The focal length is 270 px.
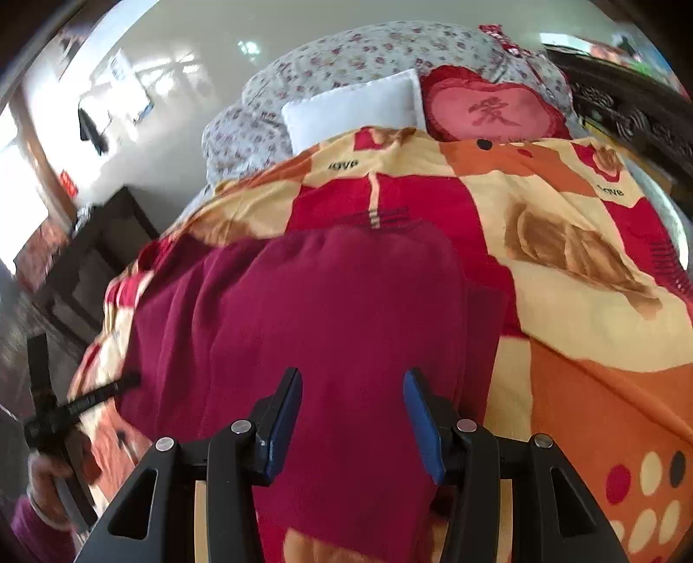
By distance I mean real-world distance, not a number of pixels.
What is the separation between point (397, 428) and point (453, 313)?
0.076 m

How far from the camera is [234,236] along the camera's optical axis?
15.15 inches

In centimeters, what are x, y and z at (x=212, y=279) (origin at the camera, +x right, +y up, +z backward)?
(-13.3, 2.8, -24.0)

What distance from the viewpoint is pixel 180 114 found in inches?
34.74

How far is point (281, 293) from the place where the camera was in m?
0.204

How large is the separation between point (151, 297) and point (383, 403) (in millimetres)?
300

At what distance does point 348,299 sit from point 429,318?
0.183 ft

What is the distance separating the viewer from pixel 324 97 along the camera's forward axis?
0.589 meters

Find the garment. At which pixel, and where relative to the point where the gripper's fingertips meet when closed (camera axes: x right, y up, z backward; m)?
(328, 320), offset (-0.014, 0.028, -0.049)

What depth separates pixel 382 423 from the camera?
0.460ft

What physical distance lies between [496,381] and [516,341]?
3.5 centimetres

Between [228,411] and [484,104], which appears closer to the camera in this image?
[228,411]

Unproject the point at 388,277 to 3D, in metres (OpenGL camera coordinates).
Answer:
(0.027, 0.021, -0.179)

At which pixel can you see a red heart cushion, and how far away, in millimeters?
[489,108], 472 millimeters

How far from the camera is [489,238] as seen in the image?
0.252 meters

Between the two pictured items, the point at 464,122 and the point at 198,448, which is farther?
the point at 464,122

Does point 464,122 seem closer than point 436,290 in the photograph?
No

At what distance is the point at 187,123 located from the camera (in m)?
0.932

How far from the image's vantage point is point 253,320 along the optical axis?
203mm
